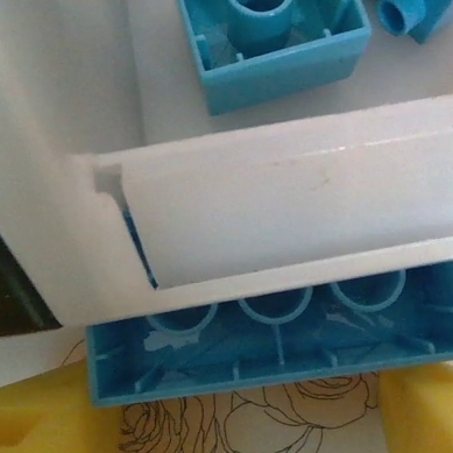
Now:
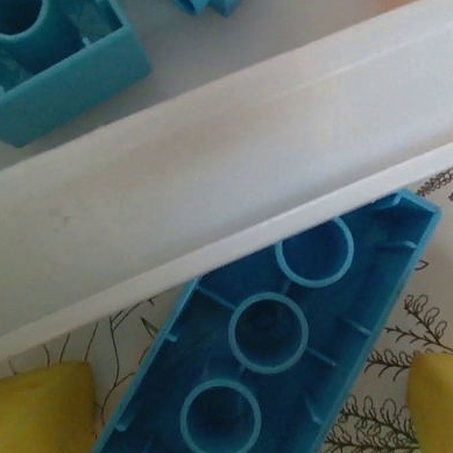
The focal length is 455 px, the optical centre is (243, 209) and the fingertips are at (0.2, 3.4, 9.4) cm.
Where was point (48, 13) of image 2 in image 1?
[291, 1]
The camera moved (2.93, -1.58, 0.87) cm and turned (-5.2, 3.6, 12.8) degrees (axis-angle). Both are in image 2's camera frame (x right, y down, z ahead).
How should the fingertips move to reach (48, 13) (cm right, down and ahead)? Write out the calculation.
Same point in image 1: (291, 1)
Lens distortion: small
With the camera's turn undone = (291, 1) rotated by (5.2, -3.6, -12.8) degrees = (210, -53)
Shift in x = 210 - 48 = 162 px
Pixels from centre = 210 - 243 = -33 px
Depth = (focal length * move right - pixels from centre * move ahead) / shift = (455 * 2.93 - (-33) * 0.87) / 162 = (1333.15 - (-28.71)) / 162 = 1361.86 / 162 = 8.4 cm
Right of the camera = (x - centre x) * depth / focal length = (48 - 243) * 8.4 / 455 = -3.6 cm
Down from the camera = (y - centre y) * depth / focal length = (13 - 209) * 8.4 / 455 = -3.6 cm
Offset = (right, down, depth) - fingertips = (-3.6, -3.6, 8.4) - (0.2, 3.4, 9.4) = (-3.8, -7.0, -1.0) cm
Between the fingers? no
